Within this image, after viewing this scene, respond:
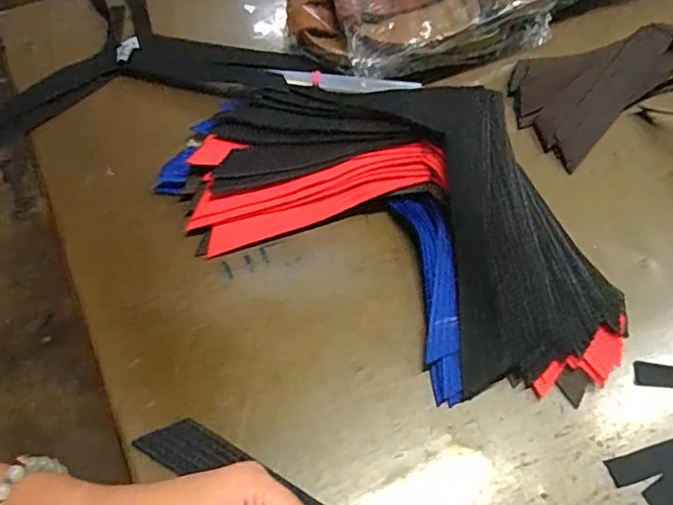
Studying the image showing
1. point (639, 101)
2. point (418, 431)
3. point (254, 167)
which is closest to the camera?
point (418, 431)

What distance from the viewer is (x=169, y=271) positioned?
438 mm

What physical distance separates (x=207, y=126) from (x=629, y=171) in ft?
1.193

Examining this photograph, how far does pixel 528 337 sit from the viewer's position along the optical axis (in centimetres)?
36.9

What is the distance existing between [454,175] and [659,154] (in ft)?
0.688

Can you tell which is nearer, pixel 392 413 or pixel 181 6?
pixel 392 413

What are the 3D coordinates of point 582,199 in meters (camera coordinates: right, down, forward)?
(0.201, -0.043, 0.468)

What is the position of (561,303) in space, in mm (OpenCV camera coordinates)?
(146, 33, 374)

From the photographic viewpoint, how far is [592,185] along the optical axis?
478 mm

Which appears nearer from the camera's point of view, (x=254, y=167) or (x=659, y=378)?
(x=659, y=378)

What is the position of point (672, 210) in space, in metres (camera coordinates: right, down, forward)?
(0.272, -0.034, 0.465)

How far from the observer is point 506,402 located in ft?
1.210

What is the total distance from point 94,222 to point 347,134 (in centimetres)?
21.9

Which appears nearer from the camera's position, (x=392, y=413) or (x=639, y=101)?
(x=392, y=413)

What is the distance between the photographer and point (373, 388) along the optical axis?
37.9cm

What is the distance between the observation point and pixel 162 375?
15.14 inches

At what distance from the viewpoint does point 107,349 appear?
400mm

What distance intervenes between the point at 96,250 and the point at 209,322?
126 mm

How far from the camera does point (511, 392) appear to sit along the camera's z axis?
14.65 inches

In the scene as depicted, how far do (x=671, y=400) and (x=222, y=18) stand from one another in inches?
22.93

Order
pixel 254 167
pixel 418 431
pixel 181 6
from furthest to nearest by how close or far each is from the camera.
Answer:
pixel 181 6 → pixel 254 167 → pixel 418 431

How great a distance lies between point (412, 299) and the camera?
0.416 meters

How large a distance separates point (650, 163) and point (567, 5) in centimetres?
19.7
